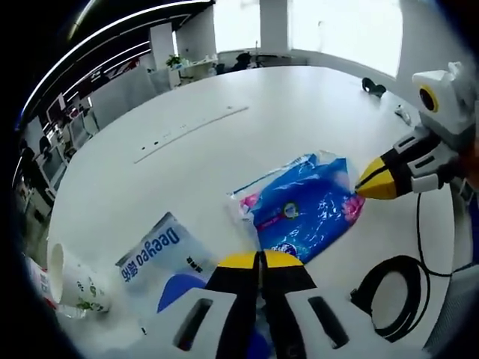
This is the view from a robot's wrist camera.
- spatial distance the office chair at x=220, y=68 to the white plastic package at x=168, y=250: 2555mm.
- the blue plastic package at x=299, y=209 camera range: 152mm.
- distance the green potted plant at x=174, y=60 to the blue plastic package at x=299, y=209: 3587mm.
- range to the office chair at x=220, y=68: 1877mm.
